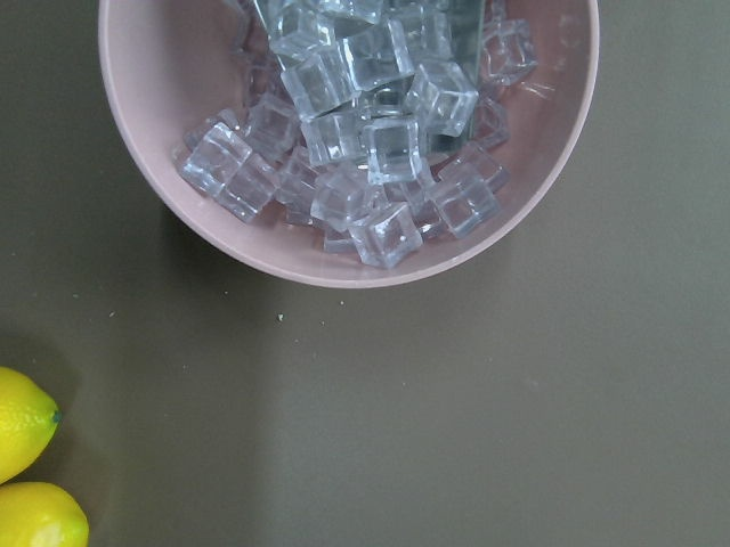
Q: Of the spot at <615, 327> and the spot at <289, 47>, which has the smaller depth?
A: the spot at <289, 47>
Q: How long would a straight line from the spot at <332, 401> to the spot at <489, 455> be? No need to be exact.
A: about 0.10 m
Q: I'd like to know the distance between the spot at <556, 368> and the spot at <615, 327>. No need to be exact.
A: about 0.04 m
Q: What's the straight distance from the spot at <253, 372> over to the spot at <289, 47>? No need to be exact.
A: about 0.19 m
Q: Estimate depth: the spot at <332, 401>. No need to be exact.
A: about 0.32 m
